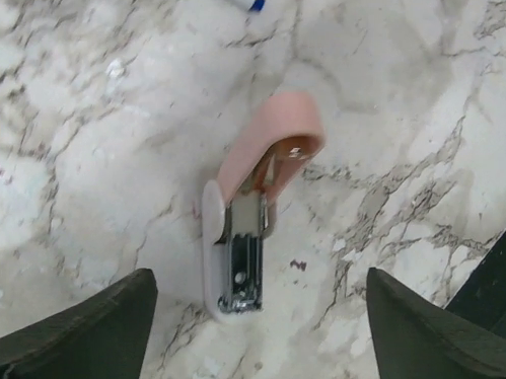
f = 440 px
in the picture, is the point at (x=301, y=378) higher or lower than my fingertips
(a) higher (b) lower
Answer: (b) lower
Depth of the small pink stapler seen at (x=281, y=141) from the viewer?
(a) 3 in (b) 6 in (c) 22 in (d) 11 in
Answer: (b) 6 in
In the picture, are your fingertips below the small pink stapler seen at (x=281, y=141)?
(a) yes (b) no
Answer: (a) yes
